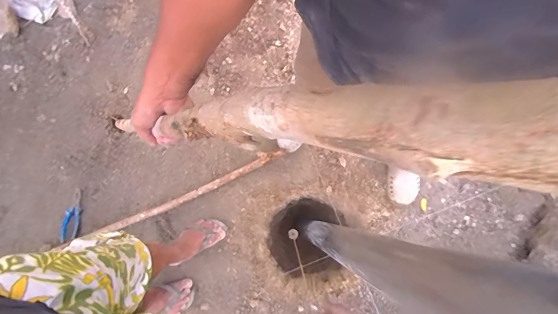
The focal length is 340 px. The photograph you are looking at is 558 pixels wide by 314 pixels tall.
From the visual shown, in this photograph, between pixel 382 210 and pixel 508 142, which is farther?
pixel 382 210

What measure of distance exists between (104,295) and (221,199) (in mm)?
710

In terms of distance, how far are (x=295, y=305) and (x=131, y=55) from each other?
1216 mm

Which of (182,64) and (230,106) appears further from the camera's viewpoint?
(182,64)

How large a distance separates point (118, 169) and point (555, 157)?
1445mm

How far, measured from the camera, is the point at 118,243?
760 millimetres

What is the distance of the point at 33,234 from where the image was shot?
48.88 inches

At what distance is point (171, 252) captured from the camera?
1.08 meters

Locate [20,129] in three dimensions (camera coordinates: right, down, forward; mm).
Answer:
(-1040, -110, 1375)

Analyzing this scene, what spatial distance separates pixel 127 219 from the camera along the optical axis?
48.82 inches

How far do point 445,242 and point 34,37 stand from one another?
1.86m

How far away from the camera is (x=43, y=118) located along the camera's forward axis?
137.5 cm

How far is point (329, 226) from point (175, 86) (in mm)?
671

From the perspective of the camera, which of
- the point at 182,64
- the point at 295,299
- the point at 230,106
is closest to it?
the point at 230,106

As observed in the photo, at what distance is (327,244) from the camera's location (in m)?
0.86

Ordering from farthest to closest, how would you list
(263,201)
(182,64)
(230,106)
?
(263,201)
(182,64)
(230,106)

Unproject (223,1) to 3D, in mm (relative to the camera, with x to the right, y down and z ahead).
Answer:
(-66, -183, 401)

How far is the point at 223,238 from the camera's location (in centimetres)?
121.6

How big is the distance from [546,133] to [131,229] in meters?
1.35

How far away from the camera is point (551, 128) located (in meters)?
0.09

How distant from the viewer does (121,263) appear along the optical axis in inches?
27.11

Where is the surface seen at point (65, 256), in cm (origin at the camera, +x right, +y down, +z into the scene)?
(-34.7, 16.1, 55.4)

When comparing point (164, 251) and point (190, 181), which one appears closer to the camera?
point (164, 251)
